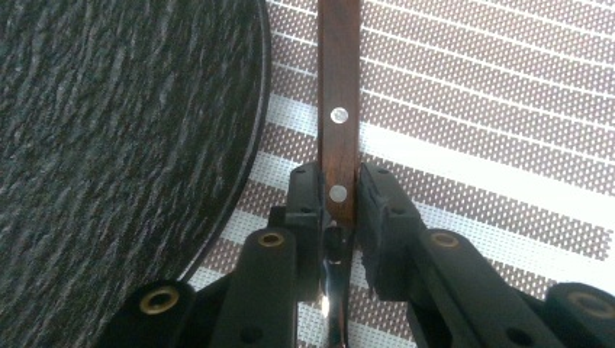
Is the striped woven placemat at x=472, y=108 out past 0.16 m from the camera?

Nope

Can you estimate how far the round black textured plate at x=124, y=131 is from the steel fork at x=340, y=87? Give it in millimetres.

74 mm

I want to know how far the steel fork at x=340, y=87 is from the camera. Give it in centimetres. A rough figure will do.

9 cm

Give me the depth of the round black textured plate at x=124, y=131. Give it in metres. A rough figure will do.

0.11 m

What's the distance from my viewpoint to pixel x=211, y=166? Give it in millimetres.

95 mm

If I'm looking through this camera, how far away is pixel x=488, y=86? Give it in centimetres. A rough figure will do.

12 cm

